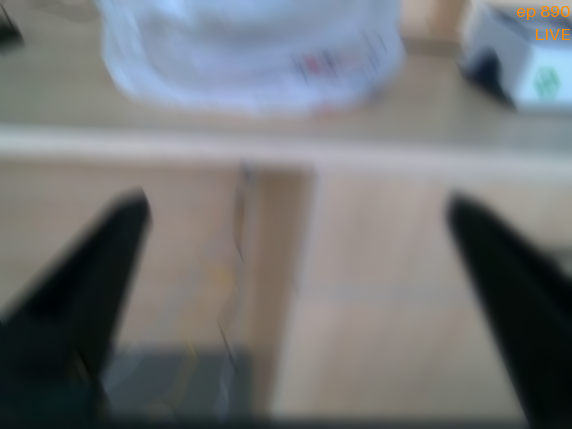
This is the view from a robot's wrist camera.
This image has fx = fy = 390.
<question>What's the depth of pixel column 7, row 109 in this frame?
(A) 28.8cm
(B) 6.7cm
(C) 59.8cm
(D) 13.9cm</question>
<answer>(A) 28.8cm</answer>
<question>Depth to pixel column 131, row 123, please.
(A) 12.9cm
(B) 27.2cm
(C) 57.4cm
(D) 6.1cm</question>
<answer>(B) 27.2cm</answer>
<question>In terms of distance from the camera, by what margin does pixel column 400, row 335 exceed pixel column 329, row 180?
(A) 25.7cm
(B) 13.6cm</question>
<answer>(B) 13.6cm</answer>
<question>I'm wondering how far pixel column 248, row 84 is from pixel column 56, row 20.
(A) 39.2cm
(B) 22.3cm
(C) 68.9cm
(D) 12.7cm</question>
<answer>(A) 39.2cm</answer>
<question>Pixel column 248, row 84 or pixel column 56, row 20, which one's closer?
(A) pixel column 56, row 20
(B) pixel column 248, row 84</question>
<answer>(B) pixel column 248, row 84</answer>
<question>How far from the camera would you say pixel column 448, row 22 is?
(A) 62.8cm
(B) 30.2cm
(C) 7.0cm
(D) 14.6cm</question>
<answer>(A) 62.8cm</answer>
